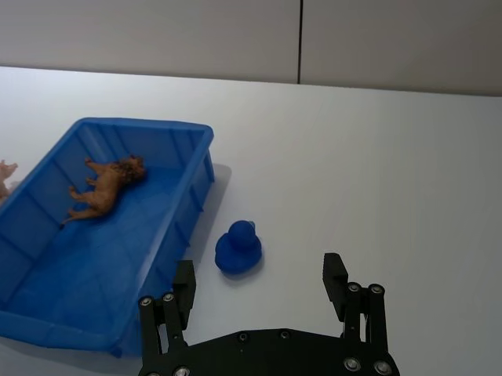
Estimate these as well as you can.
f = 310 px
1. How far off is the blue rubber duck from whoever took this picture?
I'd say 29.5 centimeters.
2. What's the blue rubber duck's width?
I'd put it at 4.5 centimeters.
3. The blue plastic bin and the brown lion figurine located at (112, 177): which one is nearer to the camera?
It looks like the blue plastic bin is nearer.
